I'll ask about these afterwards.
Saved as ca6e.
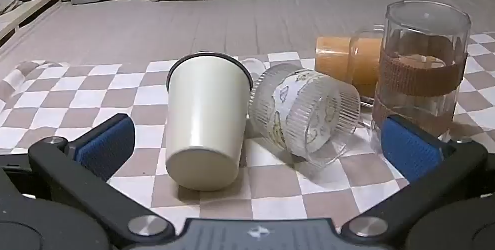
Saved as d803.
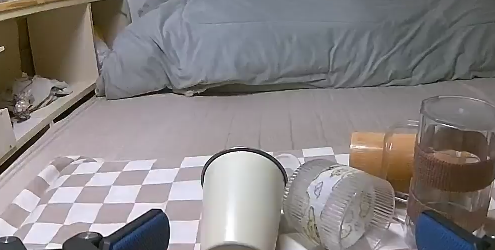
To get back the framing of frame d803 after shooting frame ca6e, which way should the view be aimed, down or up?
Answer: up
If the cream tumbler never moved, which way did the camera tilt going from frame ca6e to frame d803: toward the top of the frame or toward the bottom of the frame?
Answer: toward the top of the frame
